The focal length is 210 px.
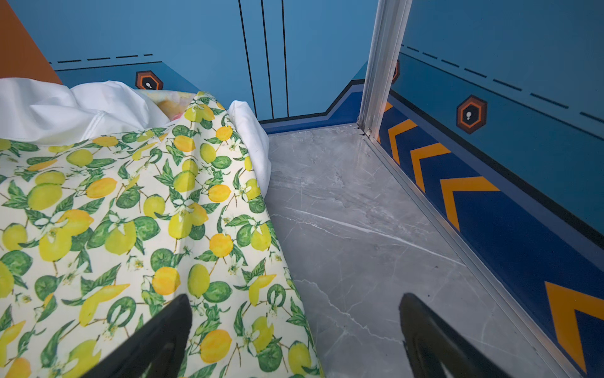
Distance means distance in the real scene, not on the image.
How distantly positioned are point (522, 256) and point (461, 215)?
0.269 ft

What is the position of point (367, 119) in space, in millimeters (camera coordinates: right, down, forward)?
(170, -143, 504)

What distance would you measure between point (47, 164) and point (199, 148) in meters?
0.14

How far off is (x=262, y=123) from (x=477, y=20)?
1.258ft

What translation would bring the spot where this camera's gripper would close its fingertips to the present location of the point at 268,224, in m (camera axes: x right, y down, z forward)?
(-0.029, -0.008, 0.137)

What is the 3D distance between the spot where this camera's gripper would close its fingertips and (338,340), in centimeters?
14.3

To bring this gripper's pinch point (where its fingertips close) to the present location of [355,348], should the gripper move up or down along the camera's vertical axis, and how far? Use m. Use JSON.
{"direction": "down", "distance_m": 0.092}

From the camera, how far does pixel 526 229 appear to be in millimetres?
245

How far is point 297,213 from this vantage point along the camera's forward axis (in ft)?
1.01

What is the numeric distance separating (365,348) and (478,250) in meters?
0.24

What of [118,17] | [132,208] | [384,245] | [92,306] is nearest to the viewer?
[92,306]

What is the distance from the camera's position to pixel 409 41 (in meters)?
0.38

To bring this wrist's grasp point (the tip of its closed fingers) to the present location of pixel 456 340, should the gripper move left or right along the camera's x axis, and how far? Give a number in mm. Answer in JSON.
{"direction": "right", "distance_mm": 51}

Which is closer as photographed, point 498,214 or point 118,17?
point 498,214

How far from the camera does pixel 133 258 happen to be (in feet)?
0.59

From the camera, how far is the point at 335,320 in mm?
211

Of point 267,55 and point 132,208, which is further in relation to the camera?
point 267,55

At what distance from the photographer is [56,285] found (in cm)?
16.9

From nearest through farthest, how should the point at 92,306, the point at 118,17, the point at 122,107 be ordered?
1. the point at 92,306
2. the point at 122,107
3. the point at 118,17

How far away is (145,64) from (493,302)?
1.939ft

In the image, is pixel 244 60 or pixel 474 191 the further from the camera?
pixel 244 60

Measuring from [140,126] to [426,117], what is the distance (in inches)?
17.60

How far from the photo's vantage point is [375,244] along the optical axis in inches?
10.62

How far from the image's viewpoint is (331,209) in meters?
0.31

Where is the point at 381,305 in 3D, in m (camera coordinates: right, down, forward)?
(0.089, 0.119, 0.220)

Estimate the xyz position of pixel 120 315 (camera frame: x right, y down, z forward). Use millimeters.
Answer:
(-133, 94, 161)

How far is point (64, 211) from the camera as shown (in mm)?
184
